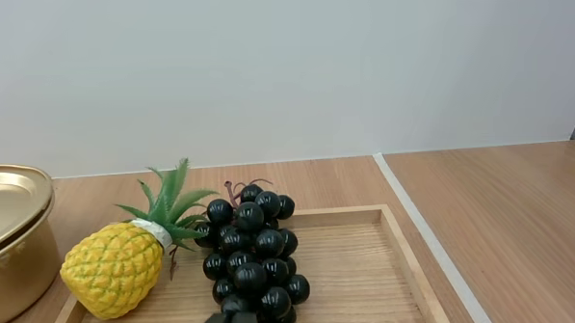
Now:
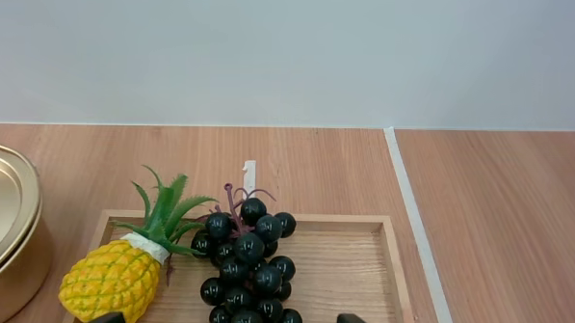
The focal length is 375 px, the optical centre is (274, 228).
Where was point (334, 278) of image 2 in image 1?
[340, 260]
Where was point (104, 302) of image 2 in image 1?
[105, 268]
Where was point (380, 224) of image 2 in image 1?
[379, 211]
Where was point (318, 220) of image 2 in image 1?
[317, 213]
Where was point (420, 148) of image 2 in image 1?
[409, 165]
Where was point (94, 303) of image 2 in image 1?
[95, 268]
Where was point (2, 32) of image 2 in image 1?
[35, 93]
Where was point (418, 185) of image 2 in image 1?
[412, 190]
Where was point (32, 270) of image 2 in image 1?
[36, 268]
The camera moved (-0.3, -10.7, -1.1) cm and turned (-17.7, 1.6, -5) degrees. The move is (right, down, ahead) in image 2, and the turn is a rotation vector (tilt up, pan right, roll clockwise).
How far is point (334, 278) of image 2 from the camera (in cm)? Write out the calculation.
Same point in image 1: (340, 260)
Lens distortion: small
Without the rotation = (340, 260) rotated by (17.7, -1.6, 5) degrees = (332, 148)
Parallax in y = 148 - 278 = -130 px
Pixels from centre = 148 - 228 = -80 px
Depth = (focal length · move down - pixels from centre · move ahead) / parallax = (375 · (-10.7) - (-80) · (-1.1)) / (-130) = (-4012.5 - 88) / (-130) = -4100.5 / (-130) = 31.5 cm
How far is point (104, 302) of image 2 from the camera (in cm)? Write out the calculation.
Same point in image 1: (105, 268)
Lens distortion: small
Without the rotation = (105, 268) rotated by (17.7, -1.6, 5) degrees = (91, 135)
Parallax in y = 135 - 302 = -167 px
Pixels from centre = 135 - 228 = -93 px
Depth = (focal length · move down - pixels from centre · move ahead) / parallax = (375 · (-10.7) - (-93) · (-1.1)) / (-167) = (-4012.5 - 102.3) / (-167) = -4114.8 / (-167) = 24.6 cm
